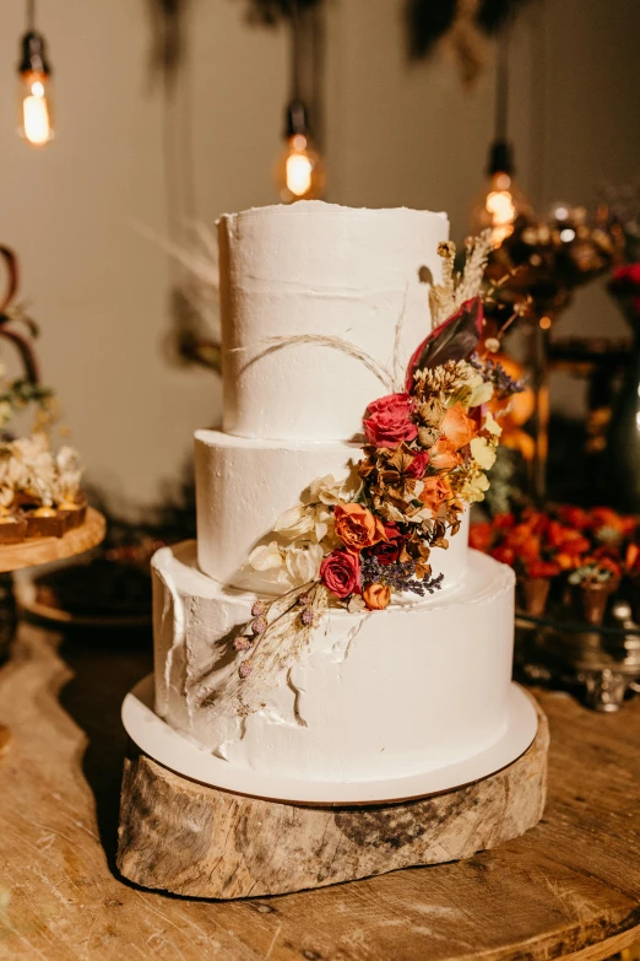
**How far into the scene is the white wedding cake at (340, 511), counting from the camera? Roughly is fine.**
Approx. 82 cm

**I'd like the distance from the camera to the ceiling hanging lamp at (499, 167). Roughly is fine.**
Approx. 150 cm

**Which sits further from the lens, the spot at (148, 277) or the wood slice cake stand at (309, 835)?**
The spot at (148, 277)

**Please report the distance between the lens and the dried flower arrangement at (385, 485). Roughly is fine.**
Approx. 83 cm

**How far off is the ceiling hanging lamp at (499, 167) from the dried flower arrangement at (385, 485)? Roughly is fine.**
Approx. 79 cm

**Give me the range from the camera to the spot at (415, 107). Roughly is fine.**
Approx. 167 cm

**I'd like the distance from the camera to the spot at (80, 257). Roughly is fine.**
Approx. 135 cm

